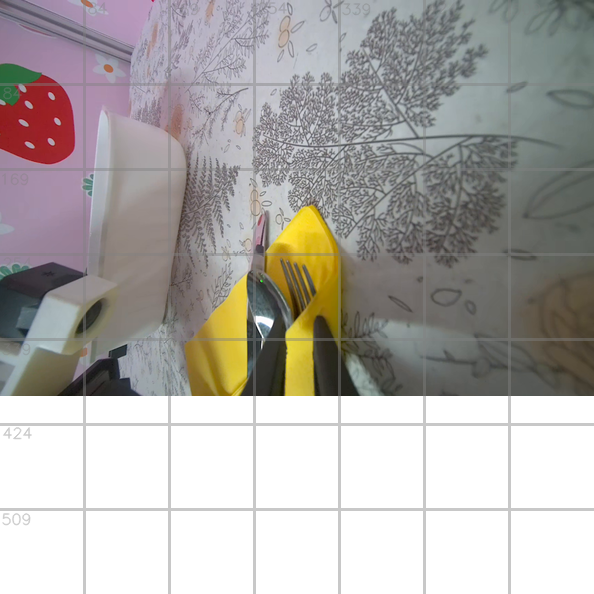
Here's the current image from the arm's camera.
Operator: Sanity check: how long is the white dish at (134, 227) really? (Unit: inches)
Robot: 8.4 inches.
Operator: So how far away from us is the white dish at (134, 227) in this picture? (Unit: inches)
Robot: 8.2 inches.
